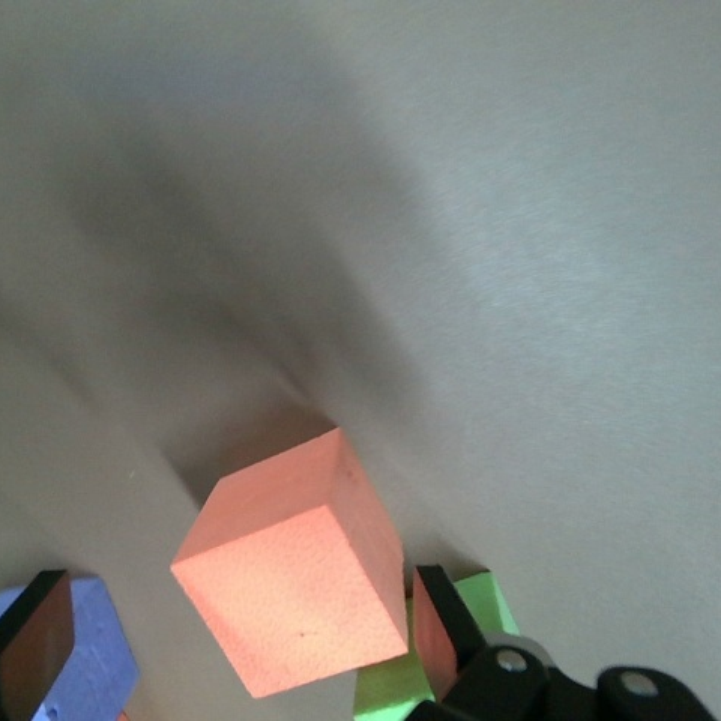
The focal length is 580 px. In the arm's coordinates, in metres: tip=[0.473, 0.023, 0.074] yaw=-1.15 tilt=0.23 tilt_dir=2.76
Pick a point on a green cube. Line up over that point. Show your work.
Green cube: at (389, 687)
Going straight down, the gripper lands at: (265, 516)
Offset right in the image ≈ 0.045 m
Offset up in the image ≈ -0.069 m
Image right, in the arm's axes = (cos(yaw), sin(yaw)) = (cos(-1.15), sin(-1.15)) = (0.408, -0.913)
Image up, in the arm's axes = (-sin(yaw), cos(yaw)) = (0.913, 0.408)
Move = offset right · image right + offset up · image up = 0.045 · (0.408, -0.913) + (-0.069) · (0.913, 0.408) = (-0.045, -0.069) m
Goal = tip + move = (0.473, 0.023) + (-0.045, -0.069) = (0.428, -0.046) m
Distance to move = √((-0.045)² + (-0.069)²) = 0.082 m
Lined up before the move (within 0.02 m)? 0.082 ≥ 0.02, so no
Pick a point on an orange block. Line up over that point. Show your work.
Orange block: at (293, 579)
Going straight down, the gripper lands at: (265, 516)
Offset right in the image ≈ 0.010 m
Offset up in the image ≈ -0.019 m
Image right, in the arm's axes = (cos(yaw), sin(yaw)) = (cos(-1.15), sin(-1.15)) = (0.408, -0.913)
Image up, in the arm's axes = (-sin(yaw), cos(yaw)) = (0.913, 0.408)
Move = offset right · image right + offset up · image up = 0.010 · (0.408, -0.913) + (-0.019) · (0.913, 0.408) = (-0.013, -0.017) m
Goal = tip + move = (0.473, 0.023) + (-0.013, -0.017) = (0.460, 0.006) m
Distance to move = √((-0.013)² + (-0.017)²) = 0.021 m
Lined up before the move (within 0.02 m)? 0.021 ≥ 0.02, so no
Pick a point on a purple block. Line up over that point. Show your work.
Purple block: at (93, 660)
Going straight down, the gripper lands at: (265, 516)
Offset right in the image ≈ -0.085 m
Offset up in the image ≈ -0.096 m
Image right, in the arm's axes = (cos(yaw), sin(yaw)) = (cos(-1.15), sin(-1.15)) = (0.408, -0.913)
Image up, in the arm's axes = (-sin(yaw), cos(yaw)) = (0.913, 0.408)
Move = offset right · image right + offset up · image up = -0.085 · (0.408, -0.913) + (-0.096) · (0.913, 0.408) = (-0.122, 0.038) m
Goal = tip + move = (0.473, 0.023) + (-0.122, 0.038) = (0.351, 0.061) m
Distance to move = √((-0.122)² + 0.038²) = 0.128 m
Lined up before the move (within 0.02 m)? 0.128 ≥ 0.02, so no
